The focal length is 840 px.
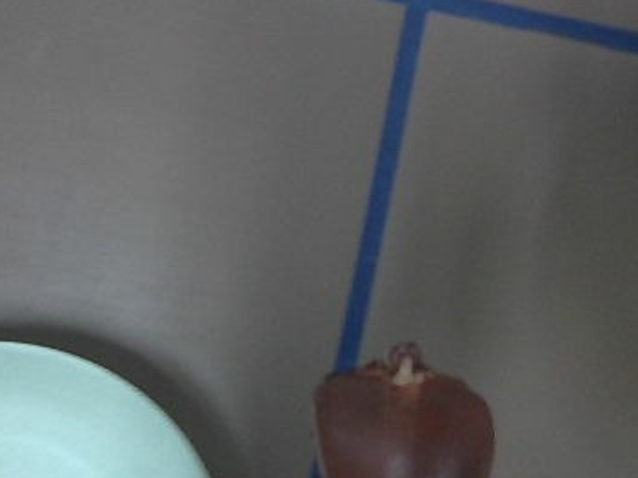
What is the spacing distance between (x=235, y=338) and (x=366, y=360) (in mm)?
60

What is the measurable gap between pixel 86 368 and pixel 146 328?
0.035m

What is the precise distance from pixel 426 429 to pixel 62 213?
0.267 meters

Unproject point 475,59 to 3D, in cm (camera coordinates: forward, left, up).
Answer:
(37.8, -7.0, 8.1)

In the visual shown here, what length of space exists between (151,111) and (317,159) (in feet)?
0.250

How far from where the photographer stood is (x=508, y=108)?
0.379m

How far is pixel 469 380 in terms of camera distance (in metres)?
0.382

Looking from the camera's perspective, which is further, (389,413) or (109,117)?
(109,117)

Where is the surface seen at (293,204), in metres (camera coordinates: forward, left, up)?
(0.377, 0.011, 0.015)

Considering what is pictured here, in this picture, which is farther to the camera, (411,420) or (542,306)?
(542,306)

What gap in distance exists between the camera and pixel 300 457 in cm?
38.0

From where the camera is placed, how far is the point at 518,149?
0.380m

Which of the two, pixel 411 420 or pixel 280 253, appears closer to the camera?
pixel 411 420

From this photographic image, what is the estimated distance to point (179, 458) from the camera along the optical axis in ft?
1.179

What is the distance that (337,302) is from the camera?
37.9cm

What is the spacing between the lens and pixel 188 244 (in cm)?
37.5

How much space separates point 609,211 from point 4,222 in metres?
0.272

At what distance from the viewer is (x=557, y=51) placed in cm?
37.9

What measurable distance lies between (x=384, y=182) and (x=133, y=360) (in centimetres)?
13.7

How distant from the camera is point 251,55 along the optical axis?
374 millimetres

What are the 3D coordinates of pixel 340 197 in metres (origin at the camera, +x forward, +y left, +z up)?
(0.378, -0.010, 0.019)
